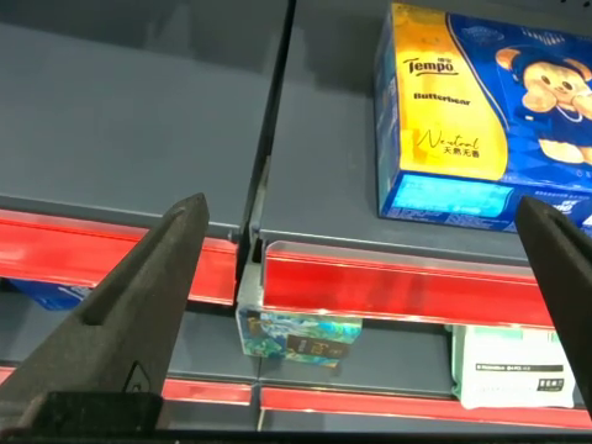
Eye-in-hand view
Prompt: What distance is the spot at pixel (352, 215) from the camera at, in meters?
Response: 0.237 meters from the camera.

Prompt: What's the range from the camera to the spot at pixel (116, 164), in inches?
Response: About 9.4 inches from the camera.

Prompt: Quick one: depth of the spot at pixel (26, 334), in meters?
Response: 0.623 meters or so.

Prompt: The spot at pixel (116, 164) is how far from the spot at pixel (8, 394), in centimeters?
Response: That's roughly 19.4 centimeters.

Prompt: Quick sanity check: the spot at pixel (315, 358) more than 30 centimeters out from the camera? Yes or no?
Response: Yes.

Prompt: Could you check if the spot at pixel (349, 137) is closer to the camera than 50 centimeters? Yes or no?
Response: Yes.

